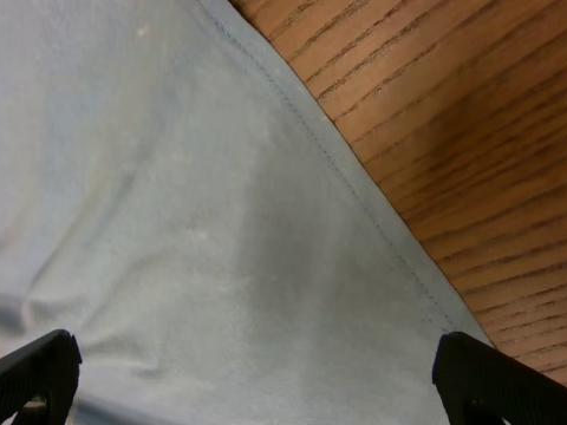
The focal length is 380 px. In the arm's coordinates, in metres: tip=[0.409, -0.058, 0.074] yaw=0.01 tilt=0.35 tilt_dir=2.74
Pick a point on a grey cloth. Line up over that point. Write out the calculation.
Grey cloth: at (135, 202)
Where the gripper would land: (316, 239)
Offset right in the image ≈ -0.094 m
Offset up in the image ≈ 0.009 m
Image right, in the arm's axes = (cos(yaw), sin(yaw)) = (cos(0.01), sin(0.01)) = (1.000, 0.010)
Image up, in the arm's axes = (-sin(yaw), cos(yaw)) = (-0.010, 1.000)
Move = offset right * image right + offset up * image up = -0.094 * (1.000, 0.010) + 0.009 * (-0.010, 1.000) = (-0.094, 0.008) m
New position = tip + move = (0.409, -0.058) + (-0.094, 0.008) = (0.315, -0.050) m
Distance to move = sqrt((-0.094)^2 + 0.008^2) = 0.094 m
Lined up already (within 0.02 m)? 0.094 >= 0.02, so no
